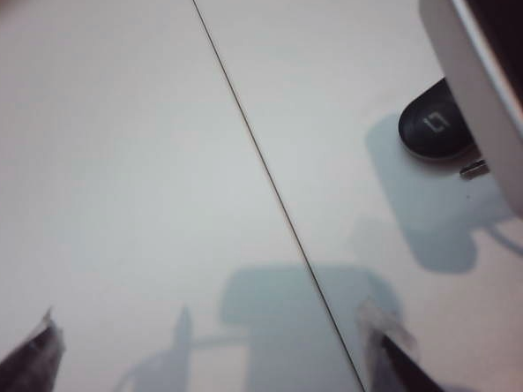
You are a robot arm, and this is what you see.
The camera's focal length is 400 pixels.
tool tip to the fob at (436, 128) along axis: 11 cm
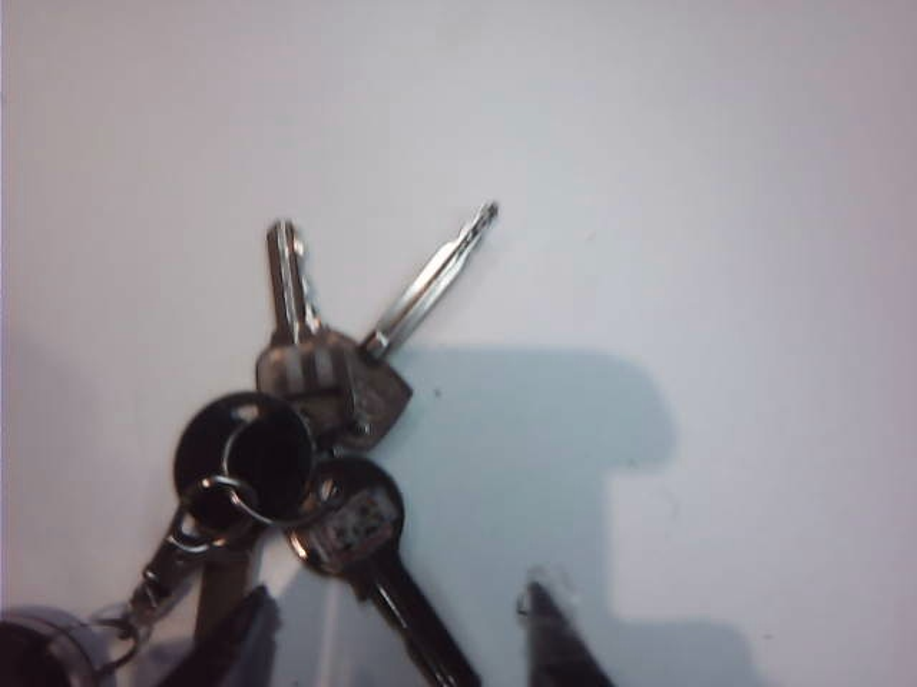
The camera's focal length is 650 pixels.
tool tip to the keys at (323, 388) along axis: 4 cm
